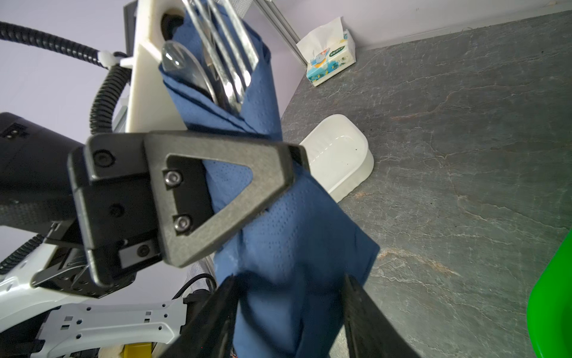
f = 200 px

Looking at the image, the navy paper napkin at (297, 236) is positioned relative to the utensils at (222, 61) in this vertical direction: down.
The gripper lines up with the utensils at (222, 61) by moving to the left.
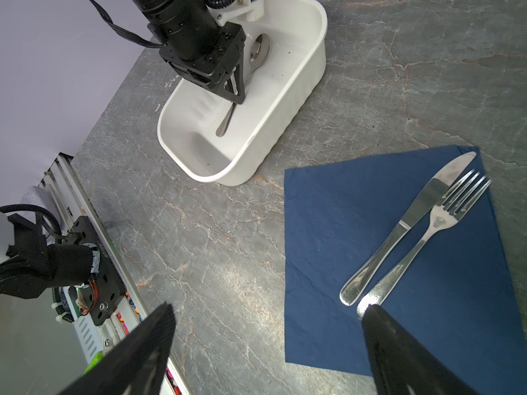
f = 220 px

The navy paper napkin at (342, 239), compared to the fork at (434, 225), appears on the left side in the image.
